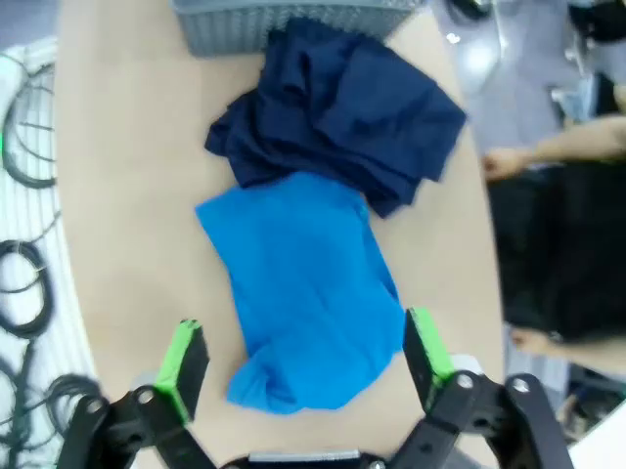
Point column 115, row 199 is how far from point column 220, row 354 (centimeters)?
23.2 cm.
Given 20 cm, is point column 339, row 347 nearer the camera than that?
No.
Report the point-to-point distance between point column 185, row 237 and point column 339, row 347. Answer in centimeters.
22.3 cm.
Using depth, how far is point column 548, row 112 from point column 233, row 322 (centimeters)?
199.9 cm.
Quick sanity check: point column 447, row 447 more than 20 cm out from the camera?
No.
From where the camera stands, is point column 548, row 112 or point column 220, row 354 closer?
Point column 220, row 354.
